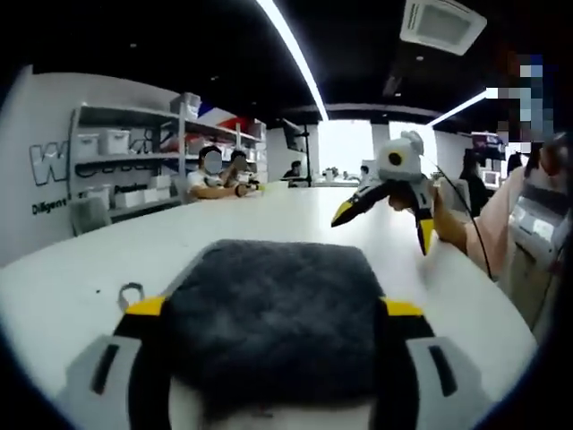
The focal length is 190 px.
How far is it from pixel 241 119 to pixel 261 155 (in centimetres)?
124.3

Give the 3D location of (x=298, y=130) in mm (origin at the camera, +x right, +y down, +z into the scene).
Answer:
(192, -996, 2051)

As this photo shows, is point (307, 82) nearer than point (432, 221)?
No

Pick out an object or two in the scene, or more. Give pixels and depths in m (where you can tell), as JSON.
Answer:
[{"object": "small loop tag", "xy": [132, 290], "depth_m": 0.195}, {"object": "towel", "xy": [273, 309]}]

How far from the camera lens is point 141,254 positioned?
317 millimetres

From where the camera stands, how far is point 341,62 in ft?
8.115

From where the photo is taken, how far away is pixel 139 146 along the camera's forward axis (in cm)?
199.9

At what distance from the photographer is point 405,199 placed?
0.900 ft

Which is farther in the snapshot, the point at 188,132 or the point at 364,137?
the point at 364,137

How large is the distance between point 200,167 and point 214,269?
1601 mm

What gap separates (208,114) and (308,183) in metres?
3.089

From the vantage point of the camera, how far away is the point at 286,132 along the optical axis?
1867 millimetres

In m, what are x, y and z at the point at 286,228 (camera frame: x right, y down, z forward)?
(0.012, 0.035, 0.491)

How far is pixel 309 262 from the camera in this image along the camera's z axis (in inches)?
6.32

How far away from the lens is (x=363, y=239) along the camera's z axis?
15.16 inches

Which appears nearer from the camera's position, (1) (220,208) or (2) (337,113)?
(1) (220,208)

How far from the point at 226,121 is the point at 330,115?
10.141ft

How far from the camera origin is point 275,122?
17.918 feet
